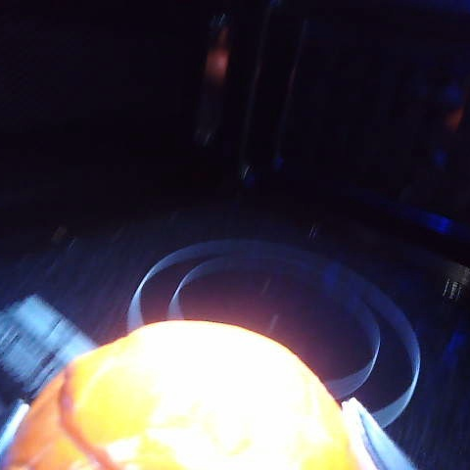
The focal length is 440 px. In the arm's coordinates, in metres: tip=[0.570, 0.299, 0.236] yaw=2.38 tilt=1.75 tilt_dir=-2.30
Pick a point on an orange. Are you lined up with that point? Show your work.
Orange: pixel (194, 401)
Spot straight below the gripper: (187, 406)
Error right in the picture ~ 0.000 m
Error up in the picture ~ -0.018 m
Picture right, in the arm's axes = (cos(yaw), sin(yaw)) = (cos(2.38), sin(2.38)) = (-0.724, 0.690)
Picture up, in the arm's axes = (-sin(yaw), cos(yaw)) = (-0.690, -0.724)
Move = error right * picture right + error up * picture up = 0.000 * (-0.724, 0.690) + (-0.018) * (-0.690, -0.724) = (0.012, 0.013) m
Goal = tip + move = (0.570, 0.299) + (0.012, 0.013) = (0.582, 0.312) m
Distance to move = sqrt(0.012**2 + 0.013**2) = 0.018 m
Lined up (within 0.02 m)? 0.018 < 0.02, so yes
